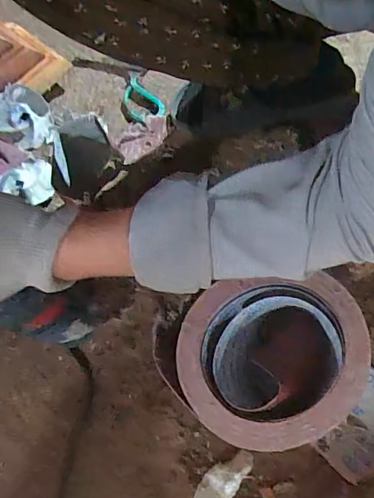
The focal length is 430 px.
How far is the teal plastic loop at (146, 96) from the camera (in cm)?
67.4
